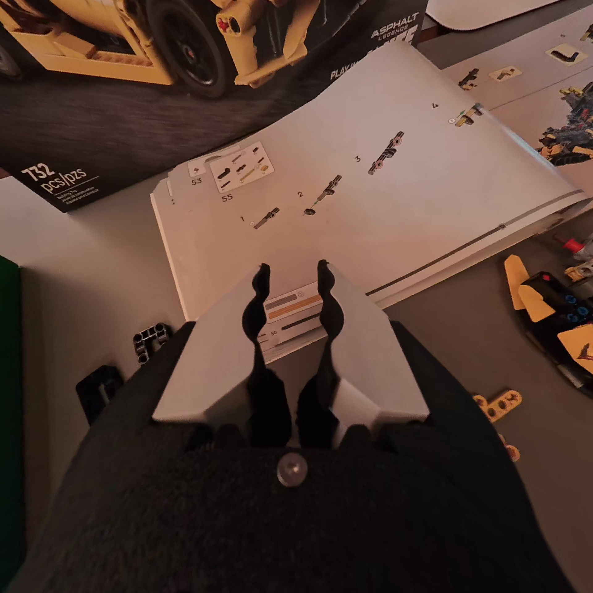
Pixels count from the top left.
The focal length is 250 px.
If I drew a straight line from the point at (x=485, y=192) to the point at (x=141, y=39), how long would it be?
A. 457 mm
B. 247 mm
B.
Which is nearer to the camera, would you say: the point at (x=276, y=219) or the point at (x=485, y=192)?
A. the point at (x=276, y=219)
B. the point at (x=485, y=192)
B.
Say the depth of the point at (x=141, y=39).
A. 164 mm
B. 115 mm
A.
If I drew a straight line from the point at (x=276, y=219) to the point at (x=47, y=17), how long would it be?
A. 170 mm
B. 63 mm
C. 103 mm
A.
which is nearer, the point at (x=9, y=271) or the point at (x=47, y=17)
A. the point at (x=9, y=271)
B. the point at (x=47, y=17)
B.
